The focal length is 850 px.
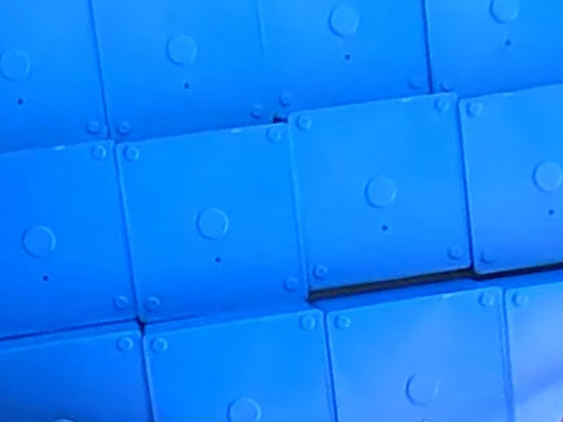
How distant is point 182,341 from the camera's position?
1.345 feet

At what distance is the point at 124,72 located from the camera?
46.2 centimetres

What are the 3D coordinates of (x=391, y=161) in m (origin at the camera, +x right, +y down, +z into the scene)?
(0.056, -0.025, 0.457)

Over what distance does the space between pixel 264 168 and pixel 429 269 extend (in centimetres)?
10.4

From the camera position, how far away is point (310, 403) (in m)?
0.421

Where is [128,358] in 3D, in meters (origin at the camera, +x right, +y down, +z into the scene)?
(-0.075, 0.072, 0.406)

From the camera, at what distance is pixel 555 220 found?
47.4cm

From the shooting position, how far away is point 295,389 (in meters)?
0.420

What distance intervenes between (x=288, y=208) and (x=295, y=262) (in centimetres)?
2.9

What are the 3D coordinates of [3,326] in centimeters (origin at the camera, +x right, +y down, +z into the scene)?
(-14.5, 6.0, 42.7)

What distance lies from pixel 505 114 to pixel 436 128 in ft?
0.122

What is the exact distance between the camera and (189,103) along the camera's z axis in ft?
1.539

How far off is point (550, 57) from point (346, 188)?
0.475ft

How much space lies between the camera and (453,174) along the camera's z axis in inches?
18.28

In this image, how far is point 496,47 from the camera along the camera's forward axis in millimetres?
497

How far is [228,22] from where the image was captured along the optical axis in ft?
1.544

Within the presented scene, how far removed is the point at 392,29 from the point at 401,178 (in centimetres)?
8.8
